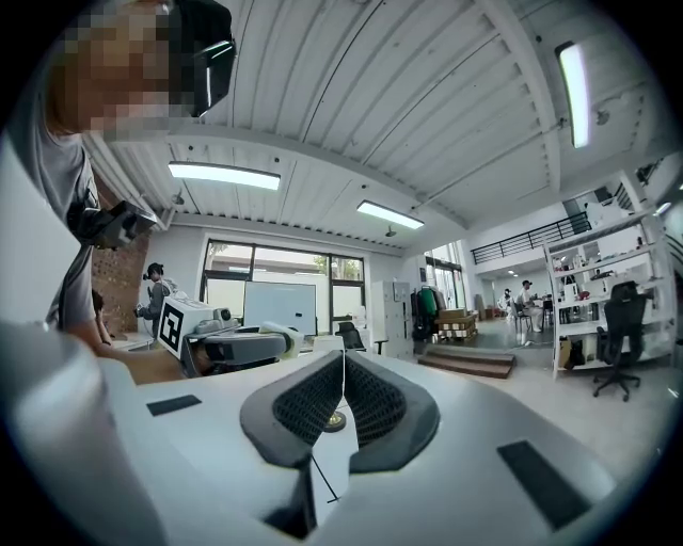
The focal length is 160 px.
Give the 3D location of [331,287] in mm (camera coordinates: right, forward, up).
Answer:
(-243, 3694, -333)

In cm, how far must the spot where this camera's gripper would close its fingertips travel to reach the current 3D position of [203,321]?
19.7

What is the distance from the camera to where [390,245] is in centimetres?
430.4

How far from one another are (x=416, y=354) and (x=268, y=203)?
447.8 cm

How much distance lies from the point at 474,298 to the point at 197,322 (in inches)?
304.68

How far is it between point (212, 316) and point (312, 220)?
117.21 inches

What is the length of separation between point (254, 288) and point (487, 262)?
7855 mm

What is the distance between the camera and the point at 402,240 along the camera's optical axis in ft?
12.95

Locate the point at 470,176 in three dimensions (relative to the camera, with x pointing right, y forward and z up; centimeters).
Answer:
(154.0, 146.7, 116.2)

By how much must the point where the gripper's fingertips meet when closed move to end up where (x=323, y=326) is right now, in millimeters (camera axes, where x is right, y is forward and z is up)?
(-391, 3345, -1138)

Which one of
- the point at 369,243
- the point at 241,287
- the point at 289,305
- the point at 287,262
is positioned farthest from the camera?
the point at 369,243

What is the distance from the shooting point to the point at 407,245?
169.34 inches

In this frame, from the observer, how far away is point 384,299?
3.42 metres

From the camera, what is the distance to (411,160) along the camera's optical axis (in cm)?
161.1

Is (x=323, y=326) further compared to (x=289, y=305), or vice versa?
(x=323, y=326)

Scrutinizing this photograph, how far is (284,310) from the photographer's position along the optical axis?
2.55 m

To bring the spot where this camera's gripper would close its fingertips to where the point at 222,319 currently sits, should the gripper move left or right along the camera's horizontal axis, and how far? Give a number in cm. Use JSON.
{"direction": "left", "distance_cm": 17.7}

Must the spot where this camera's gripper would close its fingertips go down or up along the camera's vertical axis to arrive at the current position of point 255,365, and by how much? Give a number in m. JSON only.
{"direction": "down", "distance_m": 0.073}

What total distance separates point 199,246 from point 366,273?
3.72 m

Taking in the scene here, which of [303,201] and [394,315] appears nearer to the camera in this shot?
[303,201]

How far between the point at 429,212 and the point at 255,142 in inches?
106.74

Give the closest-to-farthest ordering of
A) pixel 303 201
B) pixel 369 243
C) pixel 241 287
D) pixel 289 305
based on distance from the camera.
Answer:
1. pixel 303 201
2. pixel 289 305
3. pixel 241 287
4. pixel 369 243

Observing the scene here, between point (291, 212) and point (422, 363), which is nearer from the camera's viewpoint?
point (291, 212)

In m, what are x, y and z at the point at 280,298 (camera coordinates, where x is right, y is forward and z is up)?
(-1.019, 2.552, -0.414)

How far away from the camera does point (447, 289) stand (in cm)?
523.9

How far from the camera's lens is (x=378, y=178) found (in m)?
1.77

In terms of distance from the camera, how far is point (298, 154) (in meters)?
1.35
